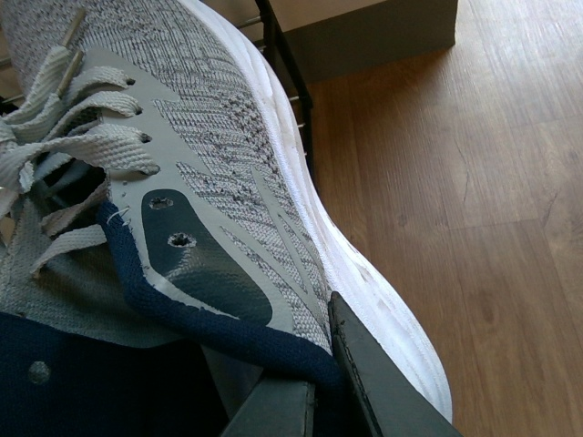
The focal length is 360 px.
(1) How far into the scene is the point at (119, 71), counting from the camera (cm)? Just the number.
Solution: 11.6
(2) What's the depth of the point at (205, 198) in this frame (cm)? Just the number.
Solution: 8.4
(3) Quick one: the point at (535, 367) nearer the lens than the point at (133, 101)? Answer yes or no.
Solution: no
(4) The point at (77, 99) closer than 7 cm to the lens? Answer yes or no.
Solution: no
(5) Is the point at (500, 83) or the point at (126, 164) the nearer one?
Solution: point at (126, 164)
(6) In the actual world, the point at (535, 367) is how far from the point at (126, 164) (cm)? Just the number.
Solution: 52.2
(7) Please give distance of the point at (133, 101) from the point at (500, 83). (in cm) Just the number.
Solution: 62.7
